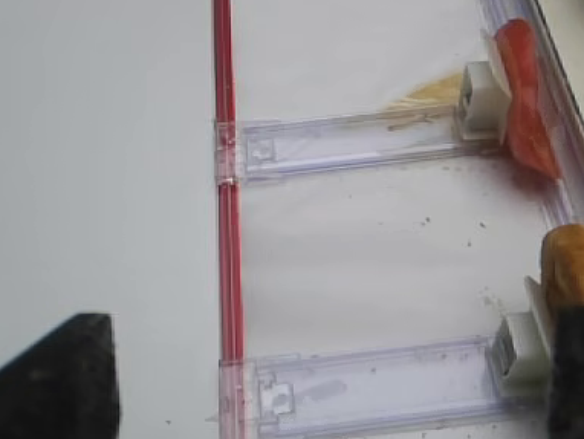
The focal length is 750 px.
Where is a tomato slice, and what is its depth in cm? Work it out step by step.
Position in the image: (526, 139)
Edge pixels: (507, 23), (534, 169)
Apparent size = √((534 − 507)² + (169 − 23)²) = 148 px
Physical size ≈ 7.7 cm
Distance from the camera = focal length × physical size / apparent size = 750 × 7.7 / 148 = 39.0 cm
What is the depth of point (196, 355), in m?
0.346
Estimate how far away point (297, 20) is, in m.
0.462
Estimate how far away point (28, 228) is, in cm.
38.8
